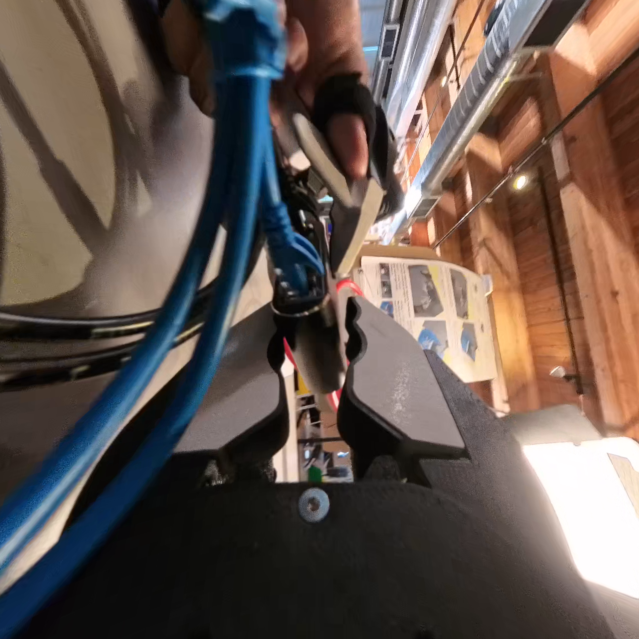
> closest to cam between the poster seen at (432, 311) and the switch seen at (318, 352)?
The switch
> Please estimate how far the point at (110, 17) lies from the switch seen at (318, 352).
6 inches
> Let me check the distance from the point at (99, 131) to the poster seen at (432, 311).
24 inches
